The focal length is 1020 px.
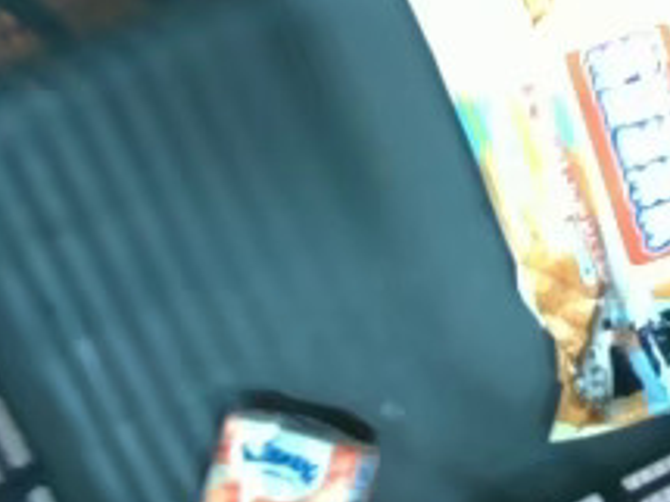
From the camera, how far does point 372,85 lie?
0.39 metres

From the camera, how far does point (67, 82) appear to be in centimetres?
39.2

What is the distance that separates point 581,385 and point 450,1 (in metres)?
0.15

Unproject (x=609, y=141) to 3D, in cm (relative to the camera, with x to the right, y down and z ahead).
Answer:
(9.9, -4.0, 35.6)

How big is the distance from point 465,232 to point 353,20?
0.09m

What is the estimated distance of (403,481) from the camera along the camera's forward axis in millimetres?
394

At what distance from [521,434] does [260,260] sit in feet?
0.39

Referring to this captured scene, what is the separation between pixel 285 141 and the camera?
15.45 inches

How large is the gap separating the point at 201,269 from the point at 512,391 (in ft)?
0.41

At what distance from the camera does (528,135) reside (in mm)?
360

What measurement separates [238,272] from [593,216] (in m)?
0.13

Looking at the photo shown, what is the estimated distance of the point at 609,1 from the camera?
1.172 ft

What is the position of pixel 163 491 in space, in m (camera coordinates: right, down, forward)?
(-0.060, 0.088, 0.398)

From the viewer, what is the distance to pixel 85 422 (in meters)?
0.40

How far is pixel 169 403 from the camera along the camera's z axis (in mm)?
396

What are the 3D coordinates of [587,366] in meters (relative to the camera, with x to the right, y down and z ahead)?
(0.093, 0.043, 0.366)

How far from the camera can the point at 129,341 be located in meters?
0.40
